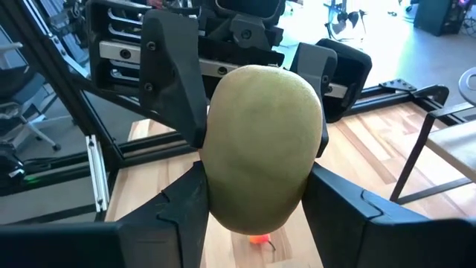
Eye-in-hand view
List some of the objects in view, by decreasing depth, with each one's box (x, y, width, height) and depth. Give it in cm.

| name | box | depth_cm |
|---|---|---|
| black office chair | [0, 42, 72, 109] | 181.8 |
| black metal frame | [0, 0, 444, 223] | 38.1 |
| red chili pepper | [249, 234, 21, 10] | 37.4 |
| wooden stool | [390, 103, 86, 102] | 28.3 |

